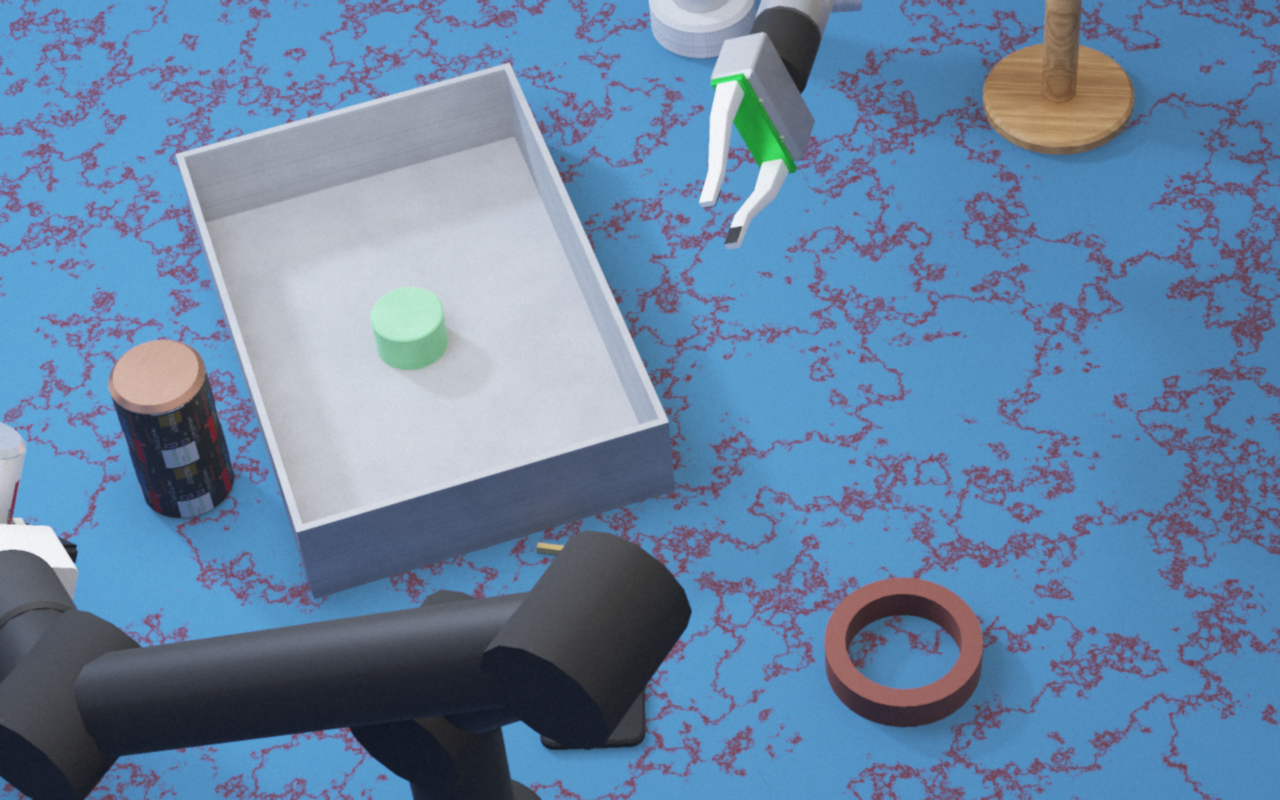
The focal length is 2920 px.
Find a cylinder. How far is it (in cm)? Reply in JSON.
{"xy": [409, 328], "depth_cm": 209.2}
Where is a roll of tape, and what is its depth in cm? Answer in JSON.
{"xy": [896, 700], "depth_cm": 187.2}
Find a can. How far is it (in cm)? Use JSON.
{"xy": [172, 428], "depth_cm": 196.2}
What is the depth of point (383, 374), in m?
2.11
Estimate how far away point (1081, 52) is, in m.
2.26
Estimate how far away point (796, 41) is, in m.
1.98
